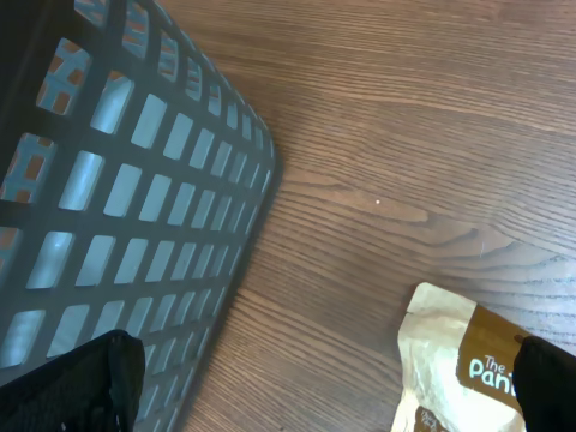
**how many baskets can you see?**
there is one basket.

**Measure how much further back the surface at (300,371) is relative to the grey basket at (120,205).**
14.2 cm

**For the surface at (90,168) and the surface at (301,229), whose distance to the camera is larger?**
The surface at (301,229)

**Can you tell how far the brown bag at (456,359) is from the camera?**
24.8 cm

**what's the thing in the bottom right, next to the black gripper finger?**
a brown and cream packet

**At what distance from the camera does the surface at (148,189) appear?**
21.1 cm

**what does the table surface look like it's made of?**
it looks like it's made of wood.

